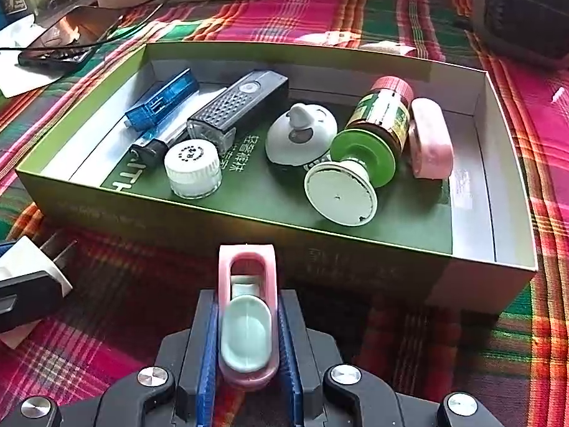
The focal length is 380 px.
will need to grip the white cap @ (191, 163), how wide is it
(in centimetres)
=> About 2.6 centimetres, judging by the image.
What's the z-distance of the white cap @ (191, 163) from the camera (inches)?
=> The white cap @ (191, 163) sits about 7.3 inches away.
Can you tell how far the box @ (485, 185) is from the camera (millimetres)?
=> It's roughly 179 millimetres from the lens.
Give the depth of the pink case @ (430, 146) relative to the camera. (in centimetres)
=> Maybe 17.3 centimetres.
